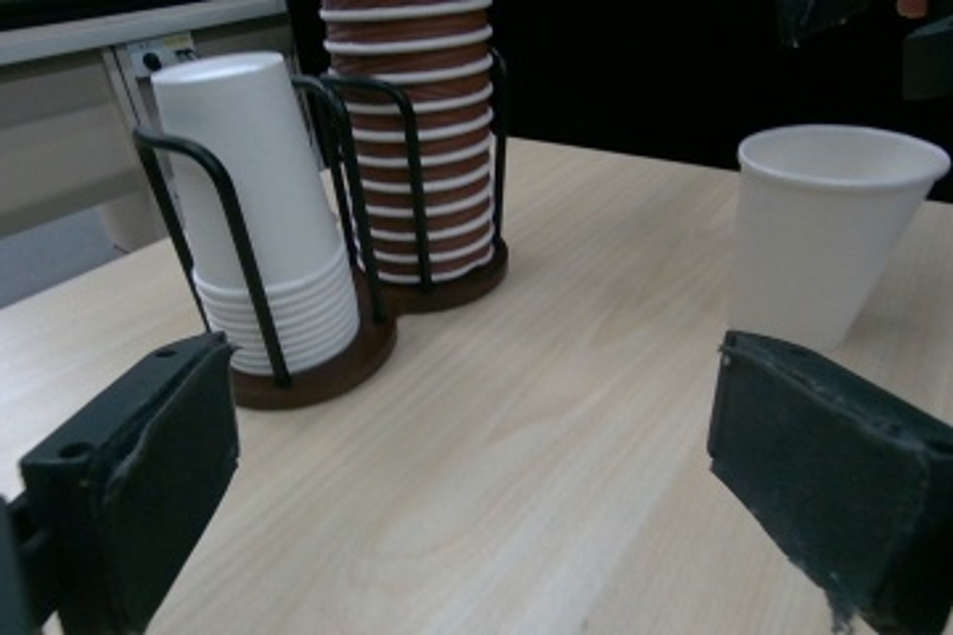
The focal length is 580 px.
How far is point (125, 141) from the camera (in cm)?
145.7
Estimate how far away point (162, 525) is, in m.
0.072
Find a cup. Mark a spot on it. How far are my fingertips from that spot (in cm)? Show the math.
Where the fingertips would meet: at (477, 356), depth ≈ 11.4 cm
Cup: at (806, 284), depth ≈ 25.5 cm
Forward = object depth - fingertip depth = 25.5 - 11.4 = 14.1 cm
Right of the fingertips ≈ 15.9 cm
Down from the fingertips ≈ -2.3 cm
Distance = √(forward² + right² + down²) = √(14.1² + 15.9² + (-2.3)²) = 21.4 cm
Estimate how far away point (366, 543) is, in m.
0.211
